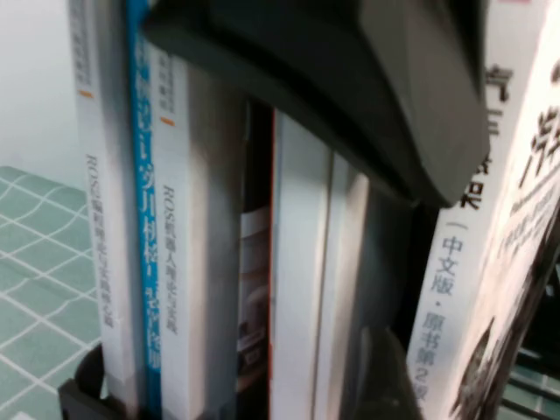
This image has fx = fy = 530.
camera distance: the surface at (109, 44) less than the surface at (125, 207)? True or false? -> true
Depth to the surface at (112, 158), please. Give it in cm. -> 19.8
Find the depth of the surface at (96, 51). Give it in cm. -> 18.0
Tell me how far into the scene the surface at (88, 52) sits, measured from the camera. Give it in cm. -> 18.2
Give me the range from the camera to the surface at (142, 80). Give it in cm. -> 18.2
